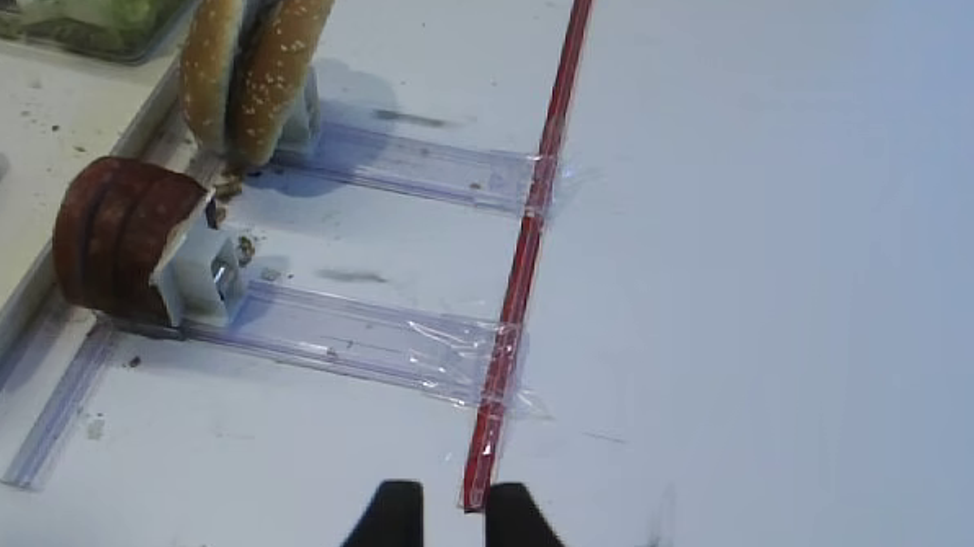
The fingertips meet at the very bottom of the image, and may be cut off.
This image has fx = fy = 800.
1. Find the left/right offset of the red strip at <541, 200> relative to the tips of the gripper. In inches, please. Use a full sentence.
The left-right offset of the red strip at <541, 200> with respect to the end effector is 1.8 inches to the right.
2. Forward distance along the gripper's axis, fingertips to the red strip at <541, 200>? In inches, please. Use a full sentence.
The fingertips would draw even with the red strip at <541, 200> after a forward move of 11.4 inches.
